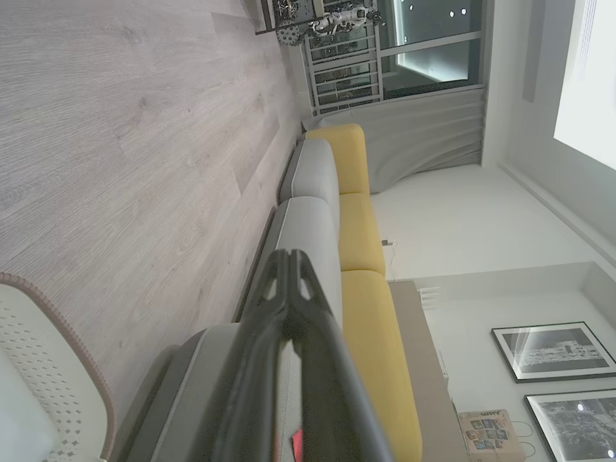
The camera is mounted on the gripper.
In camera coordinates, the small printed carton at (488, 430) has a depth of 1.63 m.
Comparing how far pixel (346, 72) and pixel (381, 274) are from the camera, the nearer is pixel (381, 274).
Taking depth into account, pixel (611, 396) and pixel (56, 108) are 2.86 m apart.
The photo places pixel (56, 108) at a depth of 0.53 m.
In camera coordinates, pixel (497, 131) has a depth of 3.62 m.
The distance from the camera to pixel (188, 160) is 0.99 m.
